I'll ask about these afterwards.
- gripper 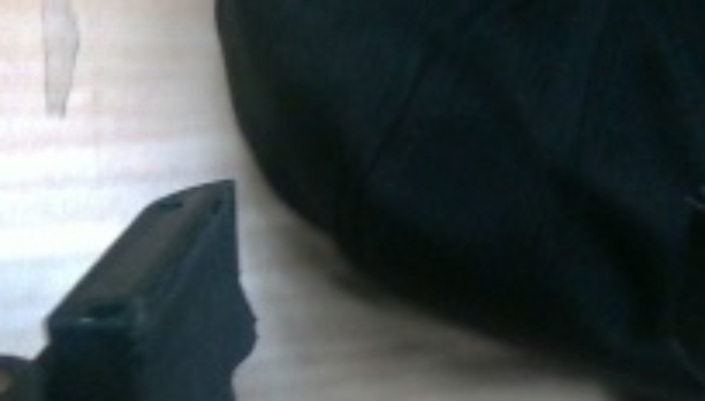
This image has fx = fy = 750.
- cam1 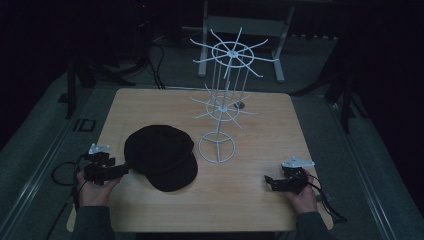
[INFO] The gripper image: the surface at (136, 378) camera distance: 7.1cm
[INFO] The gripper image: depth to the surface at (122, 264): 8.3cm
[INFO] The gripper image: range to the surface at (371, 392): 18.0cm
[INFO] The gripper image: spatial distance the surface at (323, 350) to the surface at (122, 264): 10.5cm
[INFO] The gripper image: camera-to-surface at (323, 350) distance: 18.2cm
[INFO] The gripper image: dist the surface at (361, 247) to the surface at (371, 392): 3.5cm
